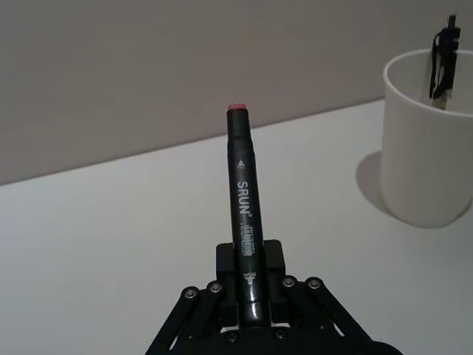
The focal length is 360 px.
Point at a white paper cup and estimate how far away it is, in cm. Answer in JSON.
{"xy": [441, 148], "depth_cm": 21.7}
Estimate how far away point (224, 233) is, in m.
0.28
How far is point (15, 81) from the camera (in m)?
0.30
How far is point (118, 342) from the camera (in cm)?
22.0
